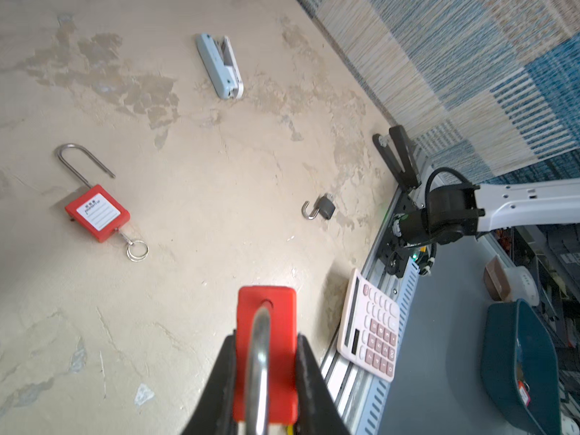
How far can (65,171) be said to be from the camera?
249 millimetres

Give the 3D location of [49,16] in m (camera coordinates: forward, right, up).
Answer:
(0.278, -0.309, 0.241)

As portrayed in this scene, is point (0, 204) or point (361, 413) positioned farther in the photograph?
point (361, 413)

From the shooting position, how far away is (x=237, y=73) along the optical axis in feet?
1.281

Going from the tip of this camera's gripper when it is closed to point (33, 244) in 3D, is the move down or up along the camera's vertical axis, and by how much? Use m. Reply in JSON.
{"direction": "up", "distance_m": 0.023}

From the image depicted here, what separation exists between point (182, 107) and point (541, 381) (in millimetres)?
945

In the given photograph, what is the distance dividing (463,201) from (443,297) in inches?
9.68

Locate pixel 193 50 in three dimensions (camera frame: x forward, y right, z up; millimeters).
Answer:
(387, -163, 261)

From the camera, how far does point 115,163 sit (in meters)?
0.279

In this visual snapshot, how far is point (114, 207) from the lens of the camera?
9.82 inches

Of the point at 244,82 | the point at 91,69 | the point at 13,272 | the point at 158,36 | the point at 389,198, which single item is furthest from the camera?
the point at 389,198

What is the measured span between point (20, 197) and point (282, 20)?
582 mm

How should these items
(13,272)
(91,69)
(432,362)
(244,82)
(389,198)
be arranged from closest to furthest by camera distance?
1. (13,272)
2. (91,69)
3. (244,82)
4. (432,362)
5. (389,198)

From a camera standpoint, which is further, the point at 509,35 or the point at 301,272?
the point at 509,35

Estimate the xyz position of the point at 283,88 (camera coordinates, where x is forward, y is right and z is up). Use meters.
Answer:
(0.486, -0.015, 0.245)

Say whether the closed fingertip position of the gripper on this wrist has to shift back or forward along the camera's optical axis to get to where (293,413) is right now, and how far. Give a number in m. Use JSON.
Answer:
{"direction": "back", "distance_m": 0.033}

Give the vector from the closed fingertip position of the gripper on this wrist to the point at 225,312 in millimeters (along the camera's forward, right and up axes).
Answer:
(210, -74, -64)

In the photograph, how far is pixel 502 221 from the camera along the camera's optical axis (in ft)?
1.348

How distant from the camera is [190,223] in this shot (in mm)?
310

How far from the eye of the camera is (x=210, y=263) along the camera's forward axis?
31.1cm

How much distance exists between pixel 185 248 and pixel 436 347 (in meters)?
0.514

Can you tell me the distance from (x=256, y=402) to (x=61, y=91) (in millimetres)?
382

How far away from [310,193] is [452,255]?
1.449 feet

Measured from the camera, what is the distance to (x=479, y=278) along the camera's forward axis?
693mm

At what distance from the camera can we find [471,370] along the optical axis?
0.558m

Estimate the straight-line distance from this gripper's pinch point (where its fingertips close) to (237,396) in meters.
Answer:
0.021

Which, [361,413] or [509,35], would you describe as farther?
[509,35]
